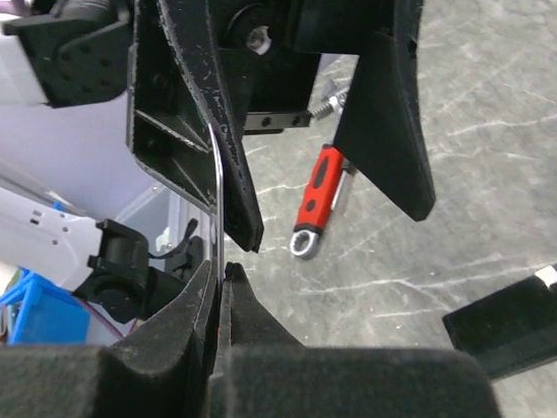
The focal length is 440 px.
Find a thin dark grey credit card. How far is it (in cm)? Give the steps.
Location: (542, 321)
Edge pixels: (511, 284), (549, 362)
Span in pixels = sqrt((549 - 511)**2 + (362 - 284)**2) = 87 px
True span ~ 5.3 cm
Depth = focal length * true span / span in pixels = 440 * 5.3 / 87 = 26.8 cm
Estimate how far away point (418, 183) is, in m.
0.202
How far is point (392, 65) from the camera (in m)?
0.206
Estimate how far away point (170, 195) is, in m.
0.728
